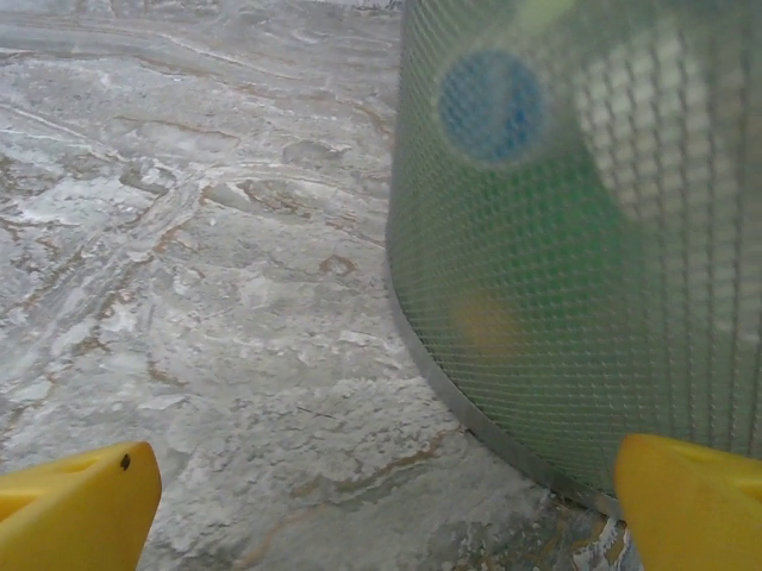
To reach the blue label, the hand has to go right.
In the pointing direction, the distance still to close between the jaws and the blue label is 0.03 m.
